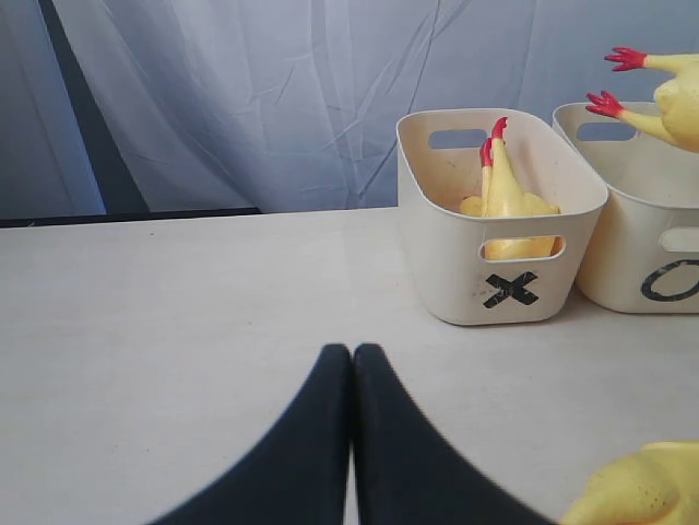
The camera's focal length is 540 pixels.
pixel (134, 128) further from lens than pixel (466, 142)
Options: Yes | No
Yes
Let me know the depth of pixel (244, 137).
Options: 1375 mm | 867 mm
867 mm
What distance separates pixel (253, 197) from the camera?
Options: 982 mm | 660 mm | 1460 mm | 444 mm
982 mm
